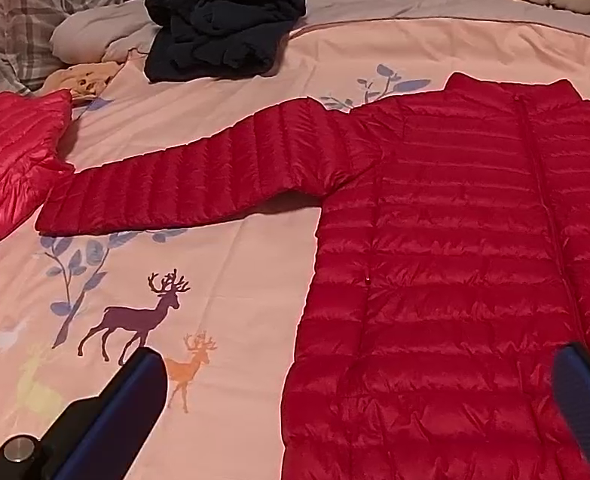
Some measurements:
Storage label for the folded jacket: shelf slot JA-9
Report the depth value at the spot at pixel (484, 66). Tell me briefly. It's 68.2 cm away.
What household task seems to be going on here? Folding clothes
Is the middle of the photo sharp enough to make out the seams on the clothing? Yes, the stitched seams there are clear enough to see.
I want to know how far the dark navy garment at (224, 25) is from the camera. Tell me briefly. It's roughly 73.9 cm from the lens.
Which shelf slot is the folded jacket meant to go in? The folded jacket goes in shelf slot JA-9.
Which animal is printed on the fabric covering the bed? A deer
